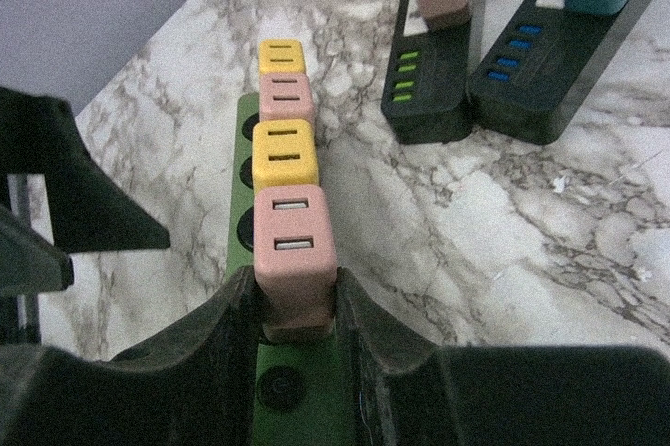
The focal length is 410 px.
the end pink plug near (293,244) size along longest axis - 6 cm
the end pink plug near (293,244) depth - 13 cm
